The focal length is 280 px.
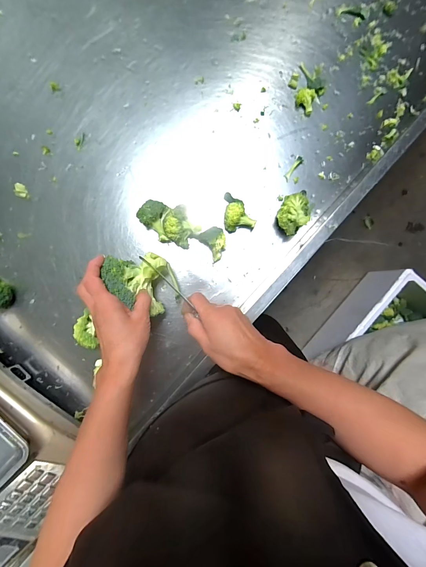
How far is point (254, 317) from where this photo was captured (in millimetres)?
439

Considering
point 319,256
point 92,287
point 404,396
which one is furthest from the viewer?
point 319,256

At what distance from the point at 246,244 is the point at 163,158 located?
0.203 metres

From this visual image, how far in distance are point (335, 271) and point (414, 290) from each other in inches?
12.42

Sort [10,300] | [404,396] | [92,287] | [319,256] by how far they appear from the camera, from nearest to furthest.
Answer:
1. [92,287]
2. [10,300]
3. [404,396]
4. [319,256]

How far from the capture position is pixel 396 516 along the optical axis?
17.1 centimetres

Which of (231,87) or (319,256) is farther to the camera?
(319,256)

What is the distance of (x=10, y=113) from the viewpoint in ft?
1.536

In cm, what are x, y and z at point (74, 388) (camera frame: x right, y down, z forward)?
(-23.3, 17.8, 47.3)

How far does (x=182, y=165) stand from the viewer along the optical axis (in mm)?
470

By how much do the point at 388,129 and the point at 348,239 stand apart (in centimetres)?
87.7

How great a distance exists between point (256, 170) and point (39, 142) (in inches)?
14.40

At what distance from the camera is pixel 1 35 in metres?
0.464

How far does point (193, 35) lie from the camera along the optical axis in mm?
472

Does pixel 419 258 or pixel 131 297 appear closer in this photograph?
pixel 131 297

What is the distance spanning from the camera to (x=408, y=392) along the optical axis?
626mm

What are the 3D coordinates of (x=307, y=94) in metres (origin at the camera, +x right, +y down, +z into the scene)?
(0.154, -0.308, 0.455)

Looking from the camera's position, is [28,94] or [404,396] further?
[404,396]

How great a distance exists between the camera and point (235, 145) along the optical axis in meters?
0.468

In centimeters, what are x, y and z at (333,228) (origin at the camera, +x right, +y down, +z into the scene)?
(19.4, -8.9, 45.2)

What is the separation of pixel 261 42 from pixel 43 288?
55.0 cm

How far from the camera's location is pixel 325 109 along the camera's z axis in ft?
1.546

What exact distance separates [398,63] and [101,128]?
0.517 m
